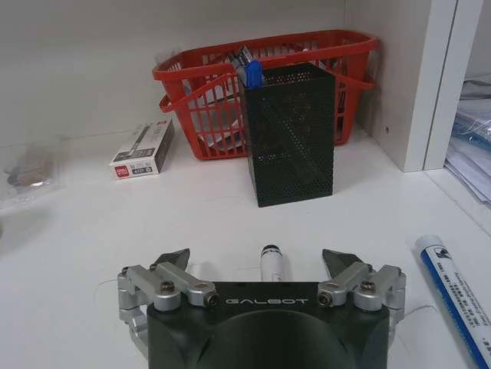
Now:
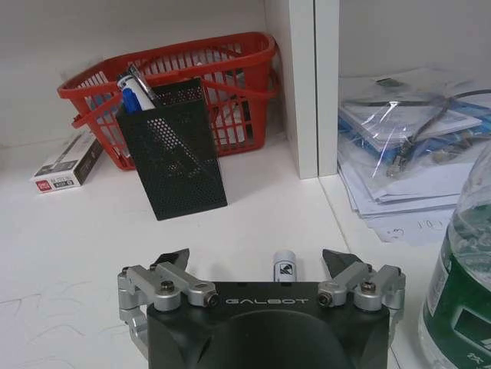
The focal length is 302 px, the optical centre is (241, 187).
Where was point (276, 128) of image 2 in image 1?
[354, 126]
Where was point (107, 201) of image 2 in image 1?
[193, 188]
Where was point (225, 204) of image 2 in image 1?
[331, 193]
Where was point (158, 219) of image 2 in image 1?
[260, 206]
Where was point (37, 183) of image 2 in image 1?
[115, 168]
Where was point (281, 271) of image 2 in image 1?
[438, 256]
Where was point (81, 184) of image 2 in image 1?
[159, 172]
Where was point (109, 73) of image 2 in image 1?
[184, 65]
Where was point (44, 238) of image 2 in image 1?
[136, 221]
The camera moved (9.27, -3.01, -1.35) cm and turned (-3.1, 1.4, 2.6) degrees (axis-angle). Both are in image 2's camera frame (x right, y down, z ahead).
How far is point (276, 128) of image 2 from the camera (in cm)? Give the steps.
Same point in image 1: (354, 126)
Lens distortion: small
With the camera's turn undone = (354, 126) rotated by (3.1, -1.4, -2.6) degrees = (344, 104)
Parallax in x = 344 - 276 = 68 px
Pixels from centre = 344 - 241 = 103 px
Depth = (focal length * move right - pixels from centre * move ahead) / parallax = (302 * 9.27 - 103 * (-1.35)) / 68 = (2799.54 - (-139.05)) / 68 = 2938.59 / 68 = 43.2 cm
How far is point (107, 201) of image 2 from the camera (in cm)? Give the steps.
Same point in image 1: (193, 188)
Lens distortion: small
With the camera's turn undone = (193, 188) rotated by (3.1, -1.4, -2.6) degrees = (185, 174)
Parallax in x = 185 - 107 = 78 px
Pixels from centre = 185 - 241 = -56 px
Depth = (focal length * move right - pixels from centre * move ahead) / parallax = (302 * 9.27 - (-56) * (-1.35)) / 78 = (2799.54 - 75.6) / 78 = 2723.94 / 78 = 34.9 cm
